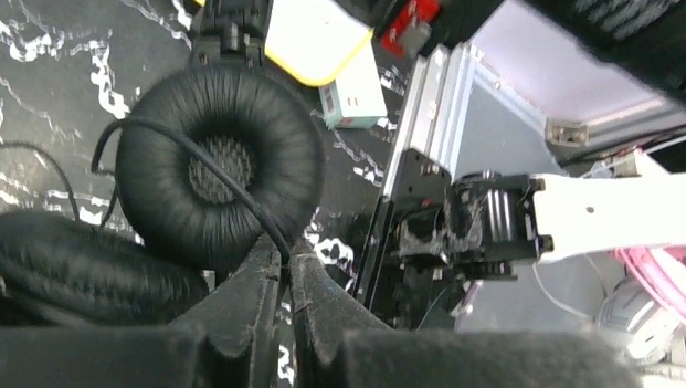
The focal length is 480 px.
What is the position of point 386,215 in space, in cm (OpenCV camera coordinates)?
(4.2, 2.1, 49.5)

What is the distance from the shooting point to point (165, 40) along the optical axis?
394mm

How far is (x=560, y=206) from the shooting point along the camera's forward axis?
14.90 inches

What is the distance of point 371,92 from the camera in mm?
480

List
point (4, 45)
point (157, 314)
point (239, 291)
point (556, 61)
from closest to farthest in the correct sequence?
point (239, 291), point (157, 314), point (4, 45), point (556, 61)

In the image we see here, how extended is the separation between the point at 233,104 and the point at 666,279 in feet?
1.997

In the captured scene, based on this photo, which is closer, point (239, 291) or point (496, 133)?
point (239, 291)

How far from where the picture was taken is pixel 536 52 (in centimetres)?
62.9

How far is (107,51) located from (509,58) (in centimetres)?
50.0

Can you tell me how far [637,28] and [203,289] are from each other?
0.134 metres

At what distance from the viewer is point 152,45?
15.22 inches

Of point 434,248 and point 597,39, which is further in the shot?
point 434,248

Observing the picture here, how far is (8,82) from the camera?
1.034 ft

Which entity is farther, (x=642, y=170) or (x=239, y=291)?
(x=642, y=170)

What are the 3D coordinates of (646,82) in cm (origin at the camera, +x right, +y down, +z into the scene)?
(8.4, -3.1, 14.0)

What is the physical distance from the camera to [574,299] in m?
0.662

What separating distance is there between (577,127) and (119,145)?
71.4 cm

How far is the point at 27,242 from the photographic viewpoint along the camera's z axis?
0.109 m

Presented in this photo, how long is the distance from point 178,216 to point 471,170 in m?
0.504

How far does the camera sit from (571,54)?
2.041 ft

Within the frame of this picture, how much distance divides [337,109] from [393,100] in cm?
11.1

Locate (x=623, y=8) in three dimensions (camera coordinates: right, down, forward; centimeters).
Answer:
(6.7, -4.5, 12.1)

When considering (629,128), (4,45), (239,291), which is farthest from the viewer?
(629,128)
